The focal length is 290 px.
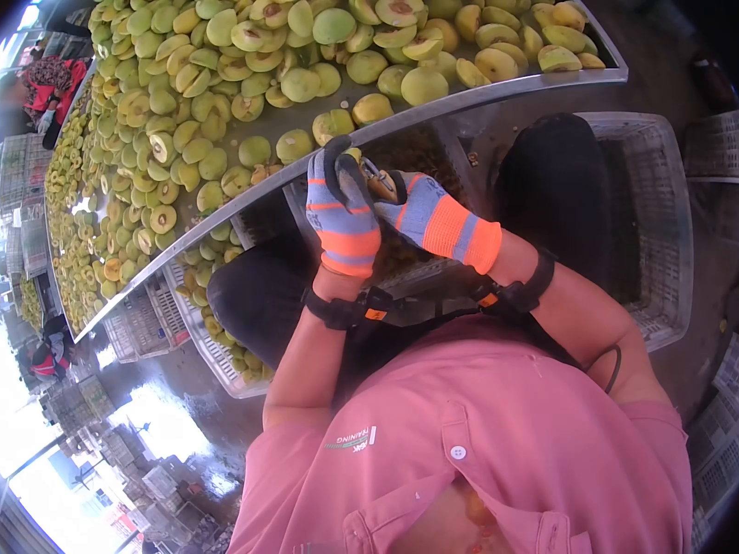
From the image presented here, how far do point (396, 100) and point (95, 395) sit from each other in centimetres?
422.4

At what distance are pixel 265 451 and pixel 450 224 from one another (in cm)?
30.2

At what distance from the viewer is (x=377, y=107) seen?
326 mm

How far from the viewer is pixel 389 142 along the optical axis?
679 millimetres

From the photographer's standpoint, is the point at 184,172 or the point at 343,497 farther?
the point at 184,172

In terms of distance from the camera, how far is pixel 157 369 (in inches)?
56.68

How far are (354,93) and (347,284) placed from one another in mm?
282

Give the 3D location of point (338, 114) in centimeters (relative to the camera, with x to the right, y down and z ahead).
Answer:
(-3.9, -22.5, 34.3)

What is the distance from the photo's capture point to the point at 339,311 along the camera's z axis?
1.033 feet

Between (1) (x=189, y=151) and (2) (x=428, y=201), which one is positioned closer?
(2) (x=428, y=201)

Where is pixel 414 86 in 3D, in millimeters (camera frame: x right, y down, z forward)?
(59, -241, 296)

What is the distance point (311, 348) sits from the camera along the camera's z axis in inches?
12.89

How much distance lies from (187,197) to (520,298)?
60.7cm

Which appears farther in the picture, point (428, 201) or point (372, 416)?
point (428, 201)

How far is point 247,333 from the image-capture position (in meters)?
0.371

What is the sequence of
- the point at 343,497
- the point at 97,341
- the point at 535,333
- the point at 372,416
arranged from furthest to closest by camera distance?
the point at 97,341, the point at 535,333, the point at 372,416, the point at 343,497

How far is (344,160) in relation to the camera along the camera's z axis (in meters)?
0.252

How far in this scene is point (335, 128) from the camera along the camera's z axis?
346mm

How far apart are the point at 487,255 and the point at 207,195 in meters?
0.454

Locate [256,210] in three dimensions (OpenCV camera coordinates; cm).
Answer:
(-27.6, -16.8, 65.1)

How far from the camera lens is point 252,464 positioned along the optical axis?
246mm

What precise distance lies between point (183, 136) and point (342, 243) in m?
0.359

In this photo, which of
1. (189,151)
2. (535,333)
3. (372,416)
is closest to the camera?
(372,416)
